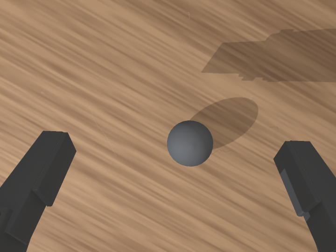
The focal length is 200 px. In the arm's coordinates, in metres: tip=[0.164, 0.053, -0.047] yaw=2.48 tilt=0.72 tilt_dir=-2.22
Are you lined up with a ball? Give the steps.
Ball: at (190, 143)
Where the gripper would land, going straight down: (174, 136)
Gap right in the image ≈ 0.010 m
Gap up in the image ≈ -0.003 m
Image right, in the arm's axes = (cos(yaw), sin(yaw)) = (cos(2.48), sin(2.48)) = (-0.789, 0.614)
Image up, in the arm's axes = (-sin(yaw), cos(yaw)) = (-0.614, -0.789)
Move = gap right × image right + gap up × image up = 0.010 × (-0.789, 0.614) + (-0.003) × (-0.614, -0.789) = (-0.006, 0.009) m
New position = tip + move = (0.164, 0.053) + (-0.006, 0.009) = (0.158, 0.062) m
Length of the move = √((-0.006)² + 0.009²) = 0.011 m
Lined up (within 0.02 m)? 0.011 < 0.02, so yes
